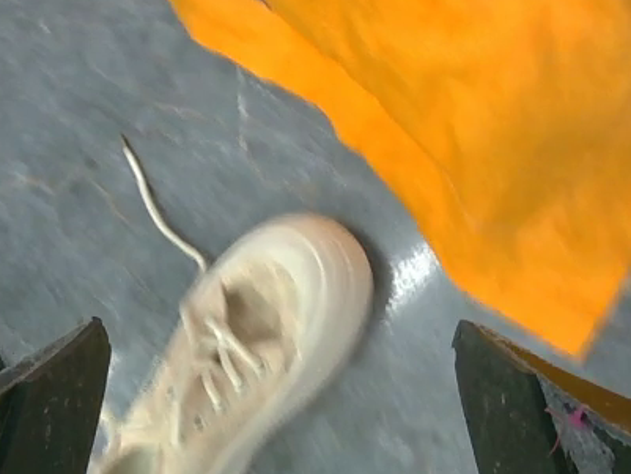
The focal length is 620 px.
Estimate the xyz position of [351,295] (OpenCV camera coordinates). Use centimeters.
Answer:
(2.0, 3.3, 35.3)

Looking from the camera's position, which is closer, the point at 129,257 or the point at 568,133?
the point at 568,133

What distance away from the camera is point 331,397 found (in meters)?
0.384

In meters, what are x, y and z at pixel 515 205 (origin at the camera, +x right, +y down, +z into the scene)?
(0.100, -0.016, 0.315)

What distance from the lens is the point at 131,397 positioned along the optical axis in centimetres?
46.1

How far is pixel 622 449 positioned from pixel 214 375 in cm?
29.9

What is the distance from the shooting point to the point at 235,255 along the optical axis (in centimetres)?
37.5

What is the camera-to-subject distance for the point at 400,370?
0.366 metres

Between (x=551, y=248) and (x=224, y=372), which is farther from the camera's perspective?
(x=224, y=372)

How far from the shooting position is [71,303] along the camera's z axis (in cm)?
50.5

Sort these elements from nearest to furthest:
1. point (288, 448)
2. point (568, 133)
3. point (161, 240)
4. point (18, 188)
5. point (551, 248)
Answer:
point (568, 133), point (551, 248), point (288, 448), point (161, 240), point (18, 188)

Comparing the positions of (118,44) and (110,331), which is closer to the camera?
(110,331)

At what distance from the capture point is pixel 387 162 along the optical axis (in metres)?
0.374

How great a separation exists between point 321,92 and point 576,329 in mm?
209

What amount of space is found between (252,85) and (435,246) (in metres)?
0.183

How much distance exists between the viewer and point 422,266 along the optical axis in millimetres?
368

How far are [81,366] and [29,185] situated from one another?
477mm

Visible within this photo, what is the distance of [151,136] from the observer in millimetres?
485

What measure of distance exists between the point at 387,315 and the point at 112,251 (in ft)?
0.789

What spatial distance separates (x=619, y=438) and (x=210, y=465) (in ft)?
1.023

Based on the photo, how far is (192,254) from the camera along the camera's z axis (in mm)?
448

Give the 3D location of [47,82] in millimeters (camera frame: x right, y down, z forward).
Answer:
(-246, -141, 556)

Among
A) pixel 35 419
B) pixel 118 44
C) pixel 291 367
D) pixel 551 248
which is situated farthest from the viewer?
pixel 118 44
